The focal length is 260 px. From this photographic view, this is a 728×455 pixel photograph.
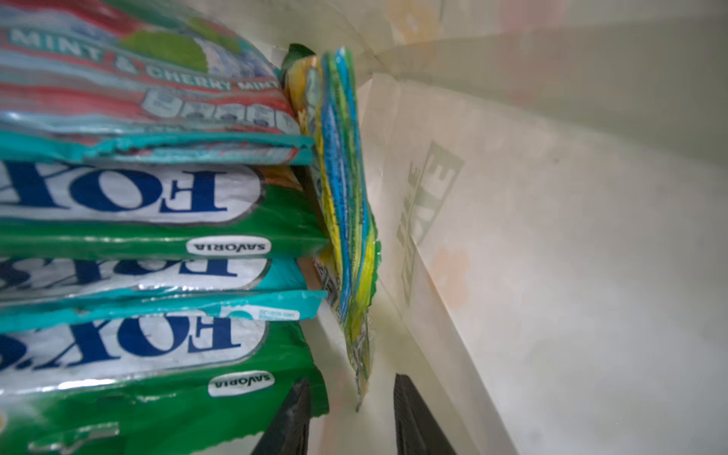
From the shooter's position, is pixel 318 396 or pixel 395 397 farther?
pixel 318 396

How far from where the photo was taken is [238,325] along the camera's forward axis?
0.114 meters

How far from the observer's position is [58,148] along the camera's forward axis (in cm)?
8.5

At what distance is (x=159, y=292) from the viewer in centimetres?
10.0

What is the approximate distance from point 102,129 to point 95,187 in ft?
0.064

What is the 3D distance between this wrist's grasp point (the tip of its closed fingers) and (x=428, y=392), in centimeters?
9.5

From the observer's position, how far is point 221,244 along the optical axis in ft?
0.331

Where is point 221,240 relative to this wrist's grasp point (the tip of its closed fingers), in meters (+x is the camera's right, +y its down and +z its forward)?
(-0.050, -0.052, 0.006)

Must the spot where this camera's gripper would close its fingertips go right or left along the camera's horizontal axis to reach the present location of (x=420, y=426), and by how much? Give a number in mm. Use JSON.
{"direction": "right", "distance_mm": 19}

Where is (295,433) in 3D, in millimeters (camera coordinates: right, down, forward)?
(-14, 45, 65)

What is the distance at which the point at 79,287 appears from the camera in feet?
0.310

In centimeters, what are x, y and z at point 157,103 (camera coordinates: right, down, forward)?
(-7.6, -5.2, 10.0)

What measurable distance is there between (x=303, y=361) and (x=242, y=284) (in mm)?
42

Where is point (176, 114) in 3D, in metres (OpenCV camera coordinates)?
(-0.070, -0.049, 0.103)

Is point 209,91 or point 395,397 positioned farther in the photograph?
point 209,91

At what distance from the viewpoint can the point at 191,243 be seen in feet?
0.321

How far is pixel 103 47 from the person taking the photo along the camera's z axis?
96 mm

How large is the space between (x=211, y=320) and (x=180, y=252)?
0.032 metres

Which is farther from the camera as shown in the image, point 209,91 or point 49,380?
point 209,91

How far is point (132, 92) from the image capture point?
0.316 feet

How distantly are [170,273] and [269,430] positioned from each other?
0.231 ft

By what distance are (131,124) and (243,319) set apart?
0.082 meters

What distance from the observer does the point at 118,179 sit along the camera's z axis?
0.094m

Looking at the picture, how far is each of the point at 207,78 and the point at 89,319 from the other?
4.10 inches

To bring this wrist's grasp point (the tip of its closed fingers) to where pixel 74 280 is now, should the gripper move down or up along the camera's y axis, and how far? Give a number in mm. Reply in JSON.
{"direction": "up", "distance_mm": 38}
